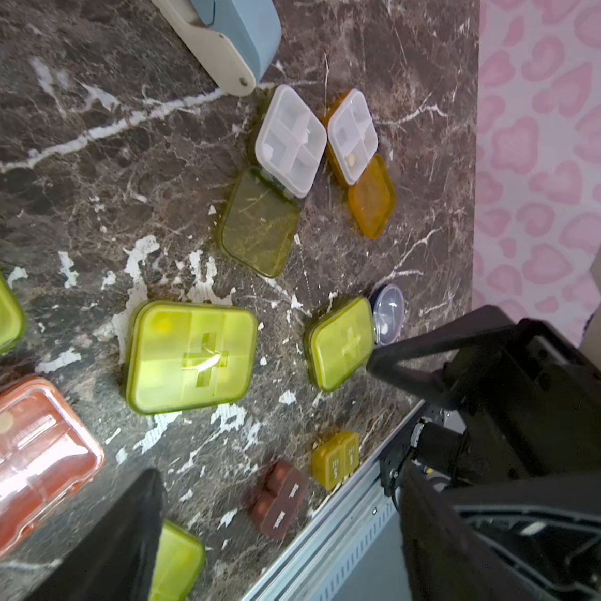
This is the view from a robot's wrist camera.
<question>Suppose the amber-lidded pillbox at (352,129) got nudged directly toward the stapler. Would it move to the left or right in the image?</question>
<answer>Left.</answer>
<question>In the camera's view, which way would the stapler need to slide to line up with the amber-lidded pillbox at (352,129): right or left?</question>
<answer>Right.</answer>
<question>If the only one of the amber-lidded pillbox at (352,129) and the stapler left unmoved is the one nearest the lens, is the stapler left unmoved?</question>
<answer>Yes.</answer>
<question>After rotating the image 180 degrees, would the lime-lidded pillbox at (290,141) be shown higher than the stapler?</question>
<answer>Yes.</answer>
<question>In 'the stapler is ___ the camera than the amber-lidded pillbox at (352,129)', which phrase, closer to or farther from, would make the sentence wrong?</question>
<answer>Farther from.</answer>
